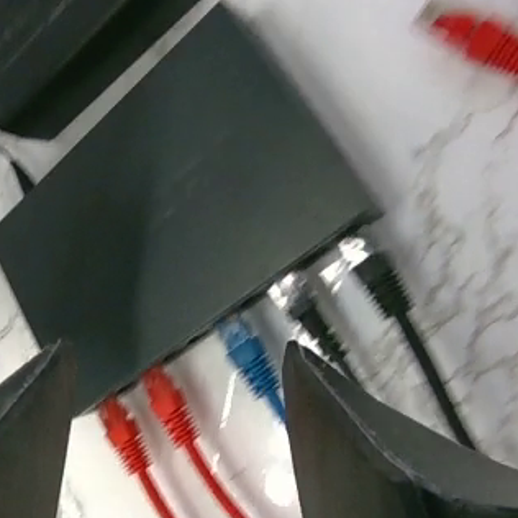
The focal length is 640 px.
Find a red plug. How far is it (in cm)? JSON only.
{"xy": [123, 430], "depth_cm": 28.0}
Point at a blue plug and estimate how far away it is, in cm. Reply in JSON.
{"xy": [243, 345], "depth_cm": 24.9}
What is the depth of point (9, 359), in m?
0.340
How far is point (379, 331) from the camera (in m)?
0.239
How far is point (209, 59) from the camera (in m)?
0.244
